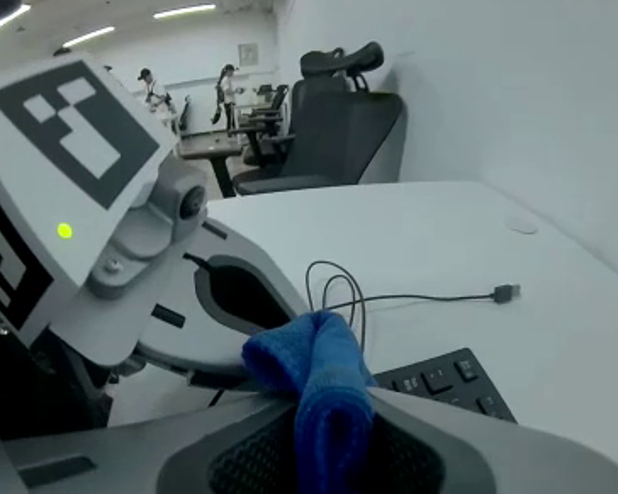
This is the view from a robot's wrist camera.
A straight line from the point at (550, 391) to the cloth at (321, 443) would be 19 cm long.
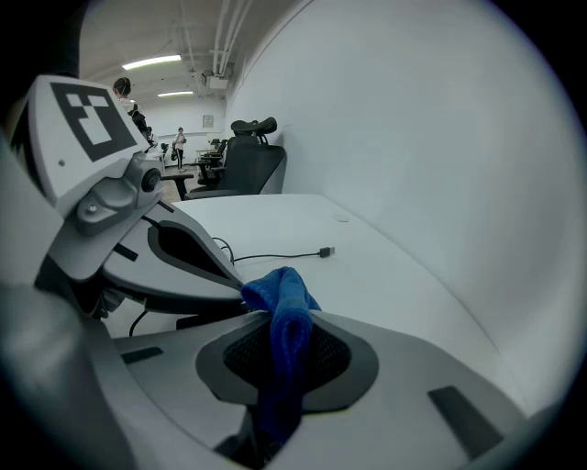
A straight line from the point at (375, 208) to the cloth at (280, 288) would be 39 cm long.
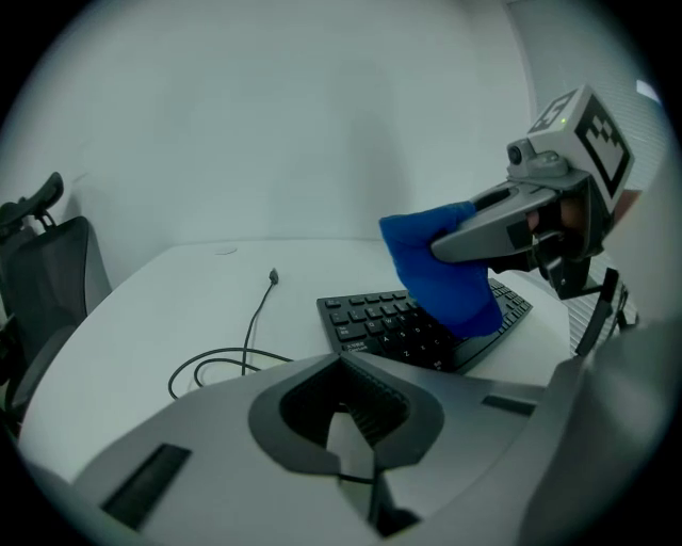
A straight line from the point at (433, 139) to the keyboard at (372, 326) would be 71 cm long.
